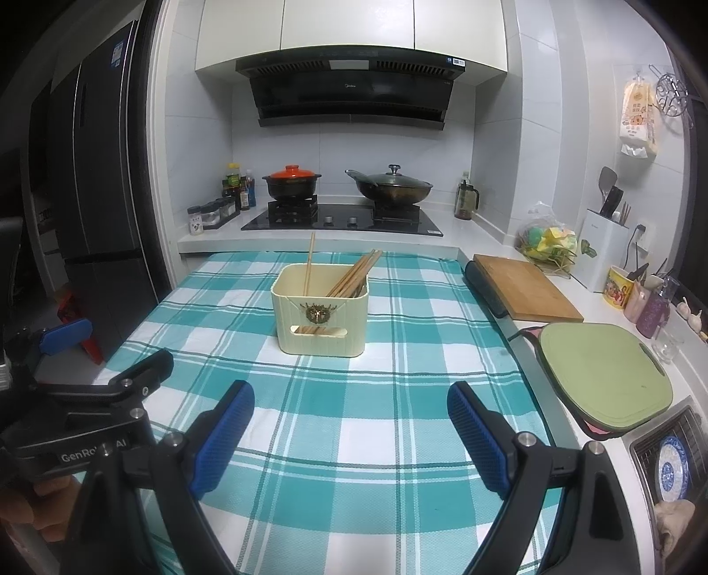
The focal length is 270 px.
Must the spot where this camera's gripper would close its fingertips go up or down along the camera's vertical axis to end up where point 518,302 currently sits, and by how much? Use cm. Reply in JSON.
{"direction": "up", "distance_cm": 4.4}

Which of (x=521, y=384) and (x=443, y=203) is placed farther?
(x=443, y=203)

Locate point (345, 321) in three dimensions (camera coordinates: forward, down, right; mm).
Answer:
(444, 25, -7)

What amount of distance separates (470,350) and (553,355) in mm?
173

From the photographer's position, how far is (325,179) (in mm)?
1288

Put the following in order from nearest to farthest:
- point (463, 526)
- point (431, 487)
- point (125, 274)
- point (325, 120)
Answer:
point (463, 526), point (431, 487), point (125, 274), point (325, 120)

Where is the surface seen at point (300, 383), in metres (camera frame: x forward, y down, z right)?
(0.429, 0.128, -0.080)

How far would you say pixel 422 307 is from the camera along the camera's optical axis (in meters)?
0.628

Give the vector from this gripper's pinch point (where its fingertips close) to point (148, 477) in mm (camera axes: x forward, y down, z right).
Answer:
(-72, 20, -68)

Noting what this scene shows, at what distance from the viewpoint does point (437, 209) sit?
1.325m

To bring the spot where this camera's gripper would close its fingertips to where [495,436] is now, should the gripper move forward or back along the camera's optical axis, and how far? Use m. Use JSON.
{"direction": "back", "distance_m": 0.048}

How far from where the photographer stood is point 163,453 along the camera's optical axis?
66 mm

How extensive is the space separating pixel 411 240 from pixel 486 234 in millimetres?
398

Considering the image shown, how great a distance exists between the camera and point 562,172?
688 millimetres

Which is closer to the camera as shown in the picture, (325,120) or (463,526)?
(463,526)

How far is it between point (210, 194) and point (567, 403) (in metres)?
1.402

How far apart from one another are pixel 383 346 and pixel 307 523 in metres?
0.344

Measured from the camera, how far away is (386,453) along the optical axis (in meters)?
0.326

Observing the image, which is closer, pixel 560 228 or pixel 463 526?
pixel 463 526

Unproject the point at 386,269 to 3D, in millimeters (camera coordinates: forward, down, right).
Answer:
(797, -107, 110)

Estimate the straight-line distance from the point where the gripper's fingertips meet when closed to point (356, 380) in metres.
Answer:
0.325

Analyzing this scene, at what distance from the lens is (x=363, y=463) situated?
312mm

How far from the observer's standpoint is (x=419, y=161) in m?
1.203

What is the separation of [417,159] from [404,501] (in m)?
1.379

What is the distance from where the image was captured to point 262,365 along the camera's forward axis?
0.460 meters

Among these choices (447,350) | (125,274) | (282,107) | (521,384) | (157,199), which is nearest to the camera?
(521,384)

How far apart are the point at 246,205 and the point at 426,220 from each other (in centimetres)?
87.5
